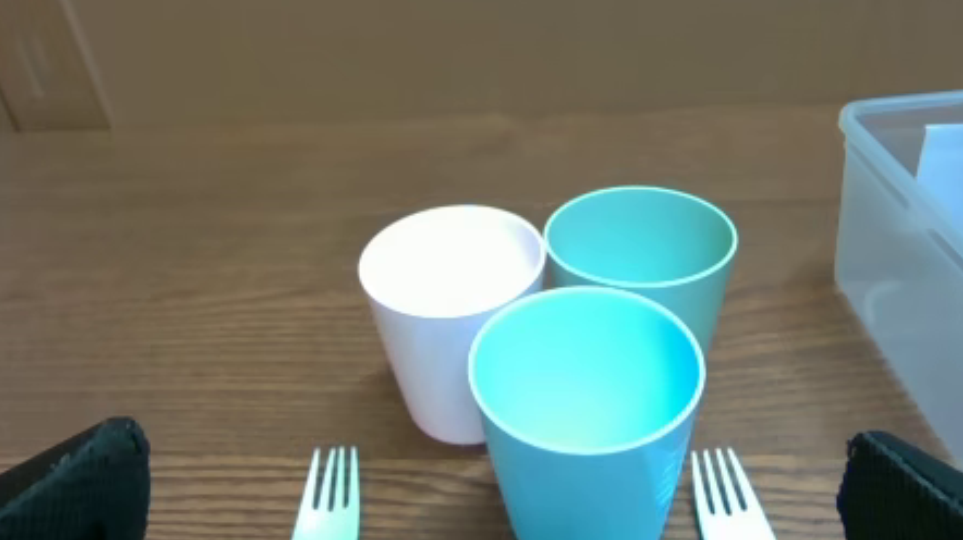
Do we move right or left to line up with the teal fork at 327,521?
left
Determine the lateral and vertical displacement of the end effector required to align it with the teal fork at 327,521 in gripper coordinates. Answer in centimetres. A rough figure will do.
left: 7 centimetres, down: 16 centimetres
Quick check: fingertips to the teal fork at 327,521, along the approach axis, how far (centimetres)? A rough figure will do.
roughly 12 centimetres
